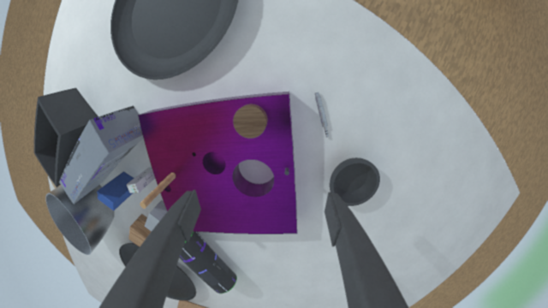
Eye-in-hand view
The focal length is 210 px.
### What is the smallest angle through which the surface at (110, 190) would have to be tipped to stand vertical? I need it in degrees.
0°

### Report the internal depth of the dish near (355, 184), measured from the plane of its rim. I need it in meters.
0.02 meters

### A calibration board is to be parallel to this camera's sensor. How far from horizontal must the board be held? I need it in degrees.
22°

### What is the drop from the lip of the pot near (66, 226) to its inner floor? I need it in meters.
0.09 meters

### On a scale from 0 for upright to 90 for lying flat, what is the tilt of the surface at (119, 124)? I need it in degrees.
0°

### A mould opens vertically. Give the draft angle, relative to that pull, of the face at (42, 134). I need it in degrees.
0°

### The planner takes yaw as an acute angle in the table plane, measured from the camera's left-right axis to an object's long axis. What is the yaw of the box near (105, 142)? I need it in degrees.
32°

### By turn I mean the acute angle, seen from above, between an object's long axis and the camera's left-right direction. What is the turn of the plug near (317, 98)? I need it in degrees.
73°

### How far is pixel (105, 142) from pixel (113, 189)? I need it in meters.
0.11 meters

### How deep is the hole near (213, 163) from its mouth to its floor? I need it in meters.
0.02 meters

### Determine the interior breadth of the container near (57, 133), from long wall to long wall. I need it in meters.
0.08 meters

